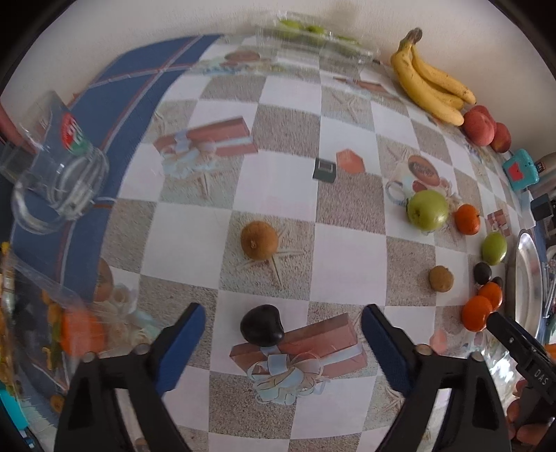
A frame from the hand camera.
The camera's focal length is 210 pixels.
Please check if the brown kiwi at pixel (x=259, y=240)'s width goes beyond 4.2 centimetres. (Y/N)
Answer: N
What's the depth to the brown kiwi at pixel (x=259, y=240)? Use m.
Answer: 0.136 metres
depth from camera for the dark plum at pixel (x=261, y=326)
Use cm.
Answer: 12.4 centimetres
